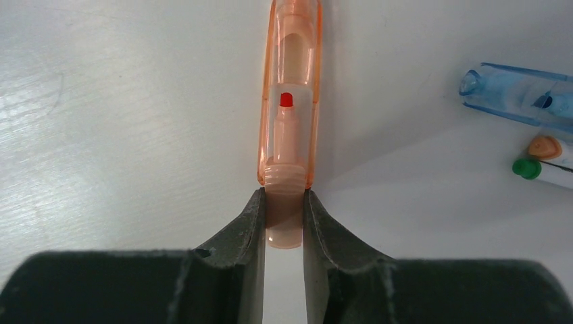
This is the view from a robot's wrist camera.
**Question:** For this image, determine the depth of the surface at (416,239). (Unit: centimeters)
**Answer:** 17.3

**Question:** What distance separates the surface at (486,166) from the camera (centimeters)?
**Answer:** 15.5

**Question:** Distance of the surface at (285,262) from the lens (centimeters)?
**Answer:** 17.5

